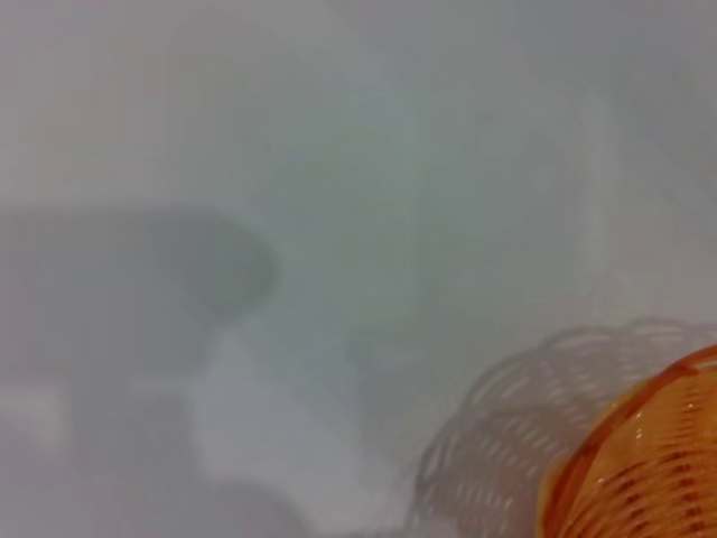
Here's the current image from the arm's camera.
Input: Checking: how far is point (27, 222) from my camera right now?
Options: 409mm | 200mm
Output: 200mm
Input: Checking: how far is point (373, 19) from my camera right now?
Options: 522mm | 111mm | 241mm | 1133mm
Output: 241mm
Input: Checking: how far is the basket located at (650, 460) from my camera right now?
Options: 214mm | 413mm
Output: 214mm
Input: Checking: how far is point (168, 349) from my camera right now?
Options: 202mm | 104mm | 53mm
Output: 202mm
